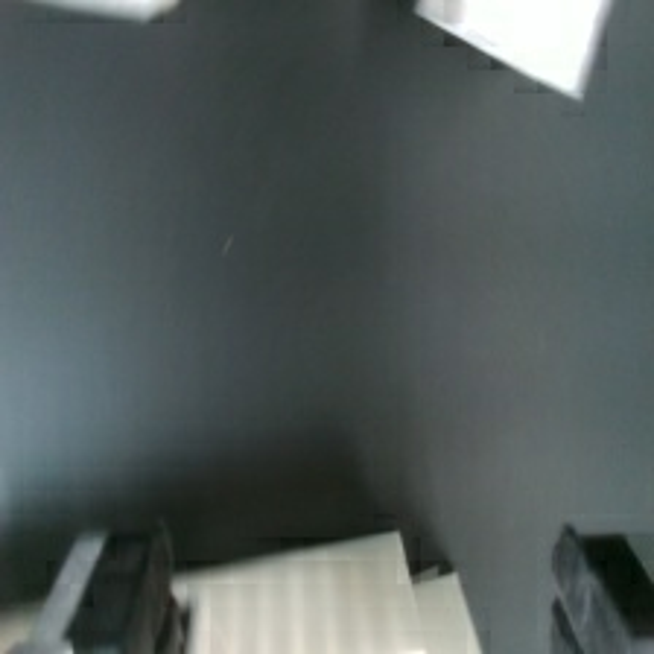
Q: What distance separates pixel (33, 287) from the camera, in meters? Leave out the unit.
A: 0.130
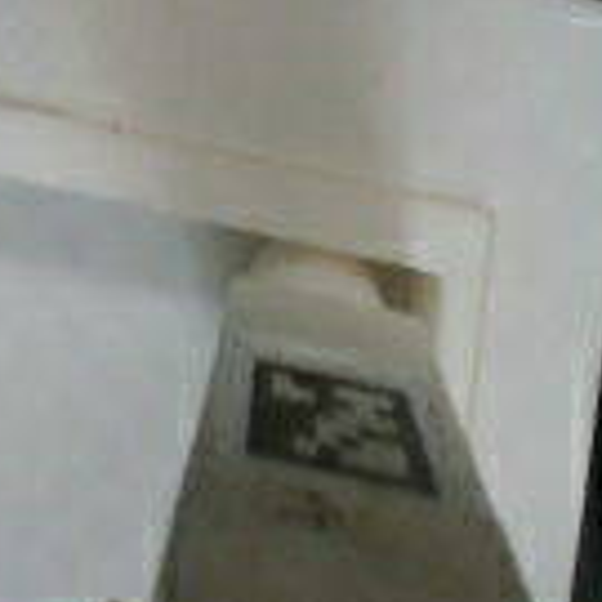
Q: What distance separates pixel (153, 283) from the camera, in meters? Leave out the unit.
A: 0.141
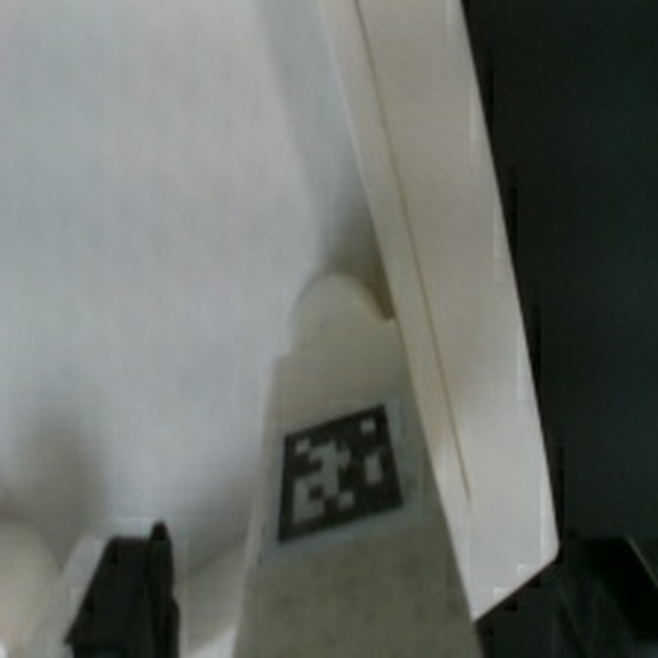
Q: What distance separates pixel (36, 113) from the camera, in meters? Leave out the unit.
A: 0.125
